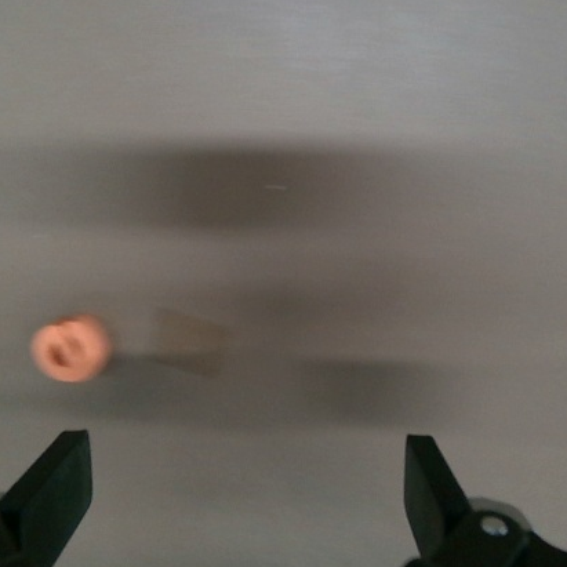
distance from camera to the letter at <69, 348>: 8.1 in
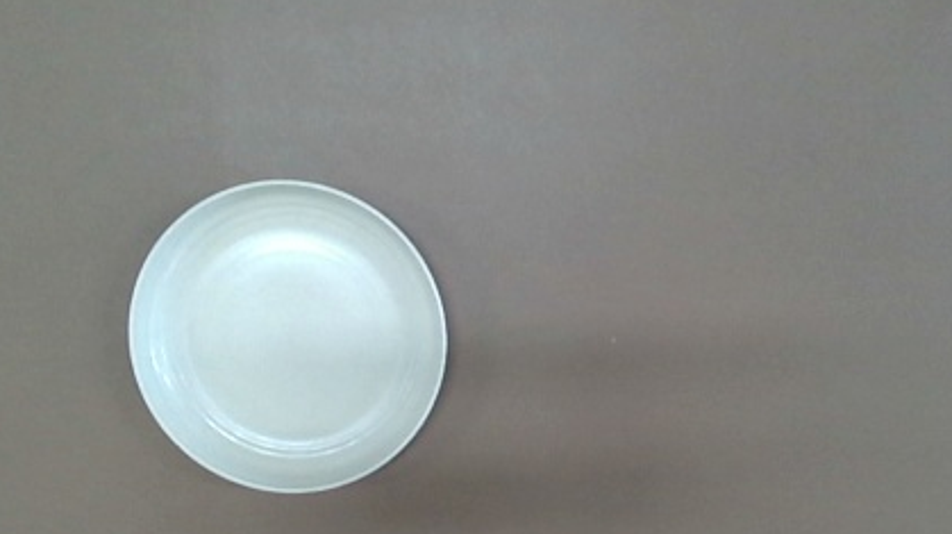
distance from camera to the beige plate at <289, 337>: 22.5 in
